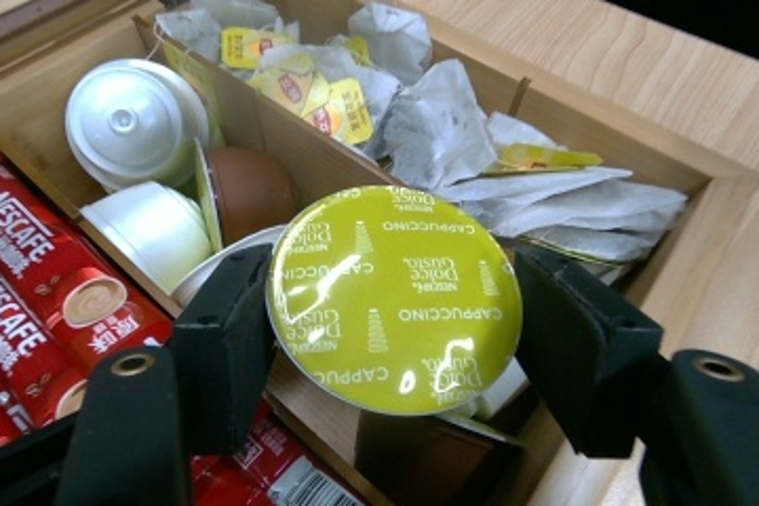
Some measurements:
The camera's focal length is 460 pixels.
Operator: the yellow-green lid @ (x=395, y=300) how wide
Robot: 46 millimetres
